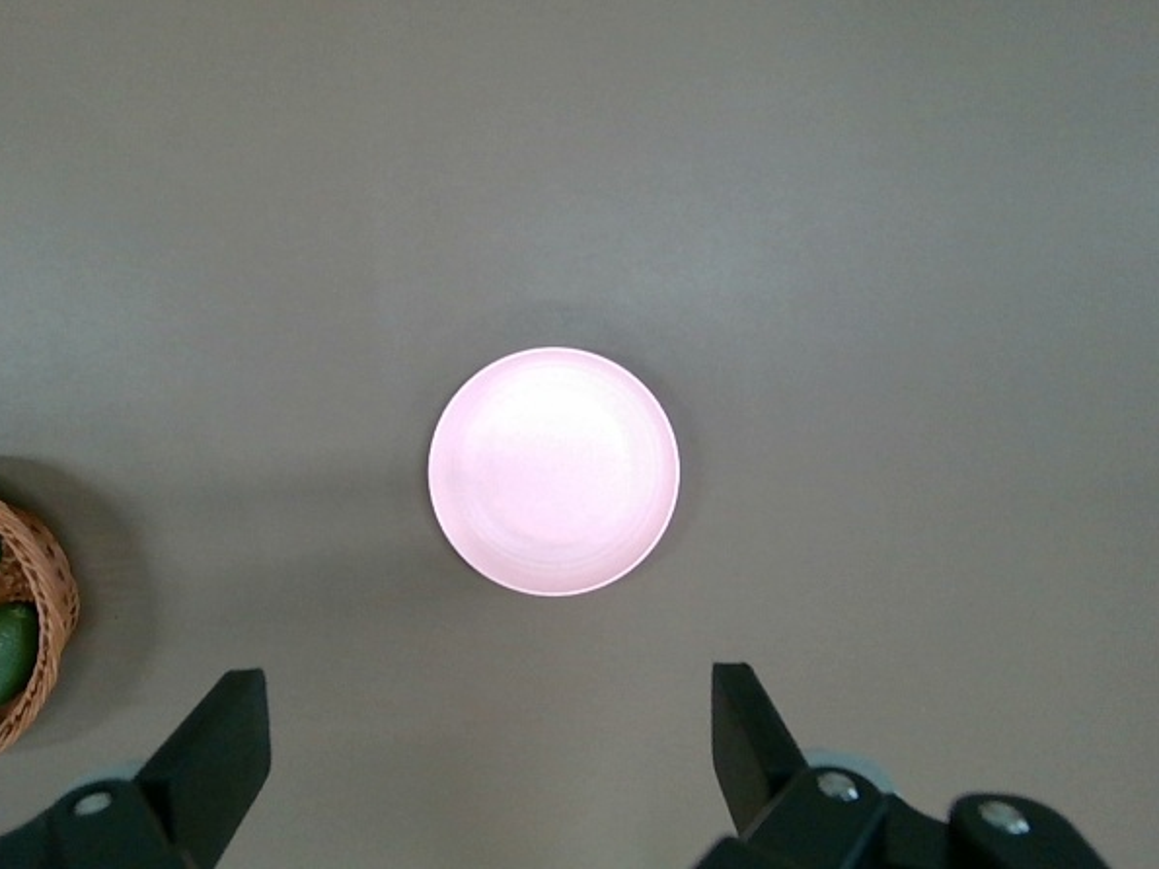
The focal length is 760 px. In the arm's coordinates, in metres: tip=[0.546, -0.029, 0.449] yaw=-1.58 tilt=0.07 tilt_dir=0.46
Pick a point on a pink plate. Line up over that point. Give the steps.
Pink plate: pixel (556, 451)
Spot straight below the gripper: (538, 447)
Offset right in the image ≈ 0.014 m
Offset up in the image ≈ -0.003 m
Image right, in the arm's axes = (cos(yaw), sin(yaw)) = (cos(-1.58), sin(-1.58)) = (-0.009, -1.000)
Image up, in the arm's axes = (-sin(yaw), cos(yaw)) = (1.000, -0.009)
Move = offset right * image right + offset up * image up = 0.014 * (-0.009, -1.000) + (-0.003) * (1.000, -0.009) = (-0.003, -0.014) m
Goal = tip + move = (0.546, -0.029) + (-0.003, -0.014) = (0.543, -0.043) m
Length of the move = sqrt((-0.003)^2 + (-0.014)^2) = 0.014 m
Already lined up (within 0.02 m)? 0.014 < 0.02, so yes
